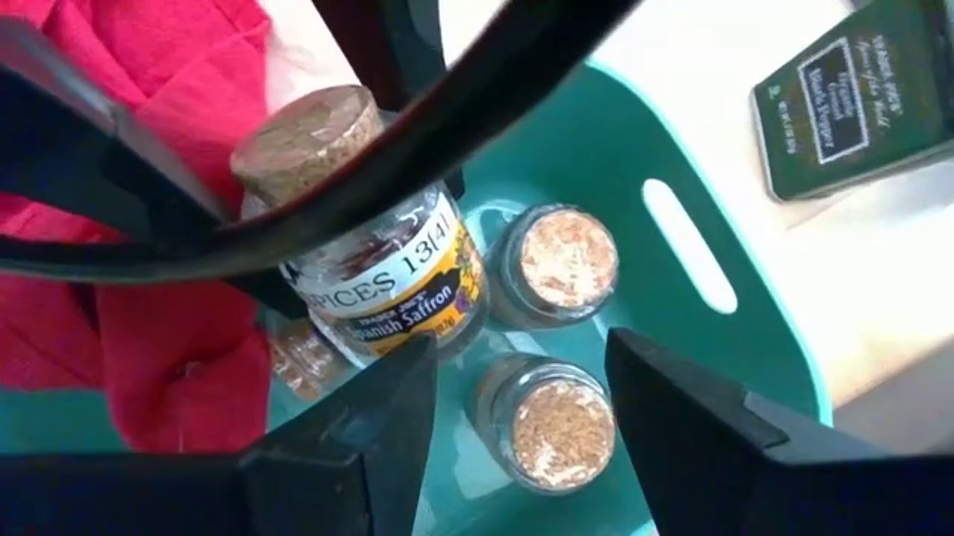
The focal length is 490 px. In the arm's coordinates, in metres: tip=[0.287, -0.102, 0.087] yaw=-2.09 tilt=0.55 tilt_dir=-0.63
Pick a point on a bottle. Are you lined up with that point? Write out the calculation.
Bottle: at (541, 411)
Where the gripper would land: (485, 353)
Offset right in the picture: about 0.012 m
Offset up in the picture: about -0.016 m
Picture right, in the arm's axes = (cos(yaw), sin(yaw)) = (cos(-2.09), sin(-2.09)) = (-0.496, -0.868)
Picture up, in the arm's axes = (-sin(yaw), cos(yaw)) = (0.868, -0.496)
Move = offset right * picture right + offset up * picture up = 0.012 * (-0.496, -0.868) + (-0.016) * (0.868, -0.496) = (-0.020, -0.002) m
Target = tip + move = (0.287, -0.102) + (-0.020, -0.002) = (0.267, -0.104) m
Length of the move = sqrt((-0.020)^2 + (-0.002)^2) = 0.02010 m
Lined up (within 0.02 m)? 0.02010 >= 0.02, so no
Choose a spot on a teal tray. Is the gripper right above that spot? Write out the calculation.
Teal tray: at (582, 155)
Where the gripper would land: (485, 353)
Offset right in the picture: about 0.030 m
Offset up in the picture: about 0.068 m
Picture right, in the arm's axes = (cos(yaw), sin(yaw)) = (cos(-2.09), sin(-2.09)) = (-0.496, -0.868)
Picture up, in the arm's axes = (-sin(yaw), cos(yaw)) = (0.868, -0.496)
Move = offset right * picture right + offset up * picture up = 0.030 * (-0.496, -0.868) + 0.068 * (0.868, -0.496) = (0.044, -0.060) m
Target = tip + move = (0.287, -0.102) + (0.044, -0.060) = (0.331, -0.162) m
Length of the move = sqrt(0.044^2 + (-0.060)^2) = 0.074 m
Lined up (within 0.02 m)? 0.074 >= 0.02, so no
